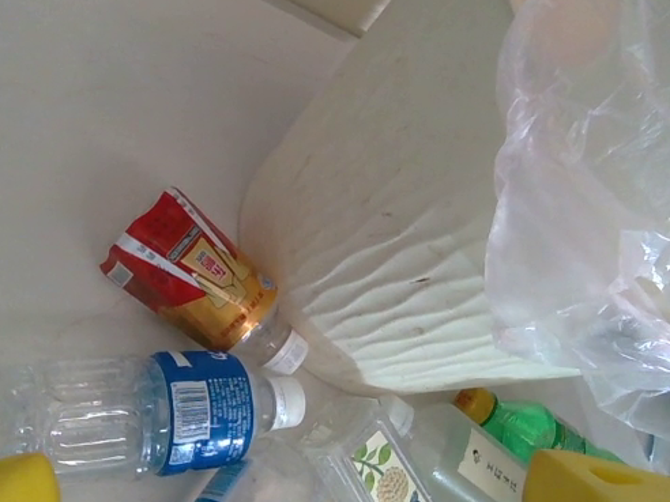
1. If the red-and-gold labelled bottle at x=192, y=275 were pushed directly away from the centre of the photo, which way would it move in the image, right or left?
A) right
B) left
B)
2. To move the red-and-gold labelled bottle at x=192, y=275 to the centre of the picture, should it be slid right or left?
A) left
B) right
B)
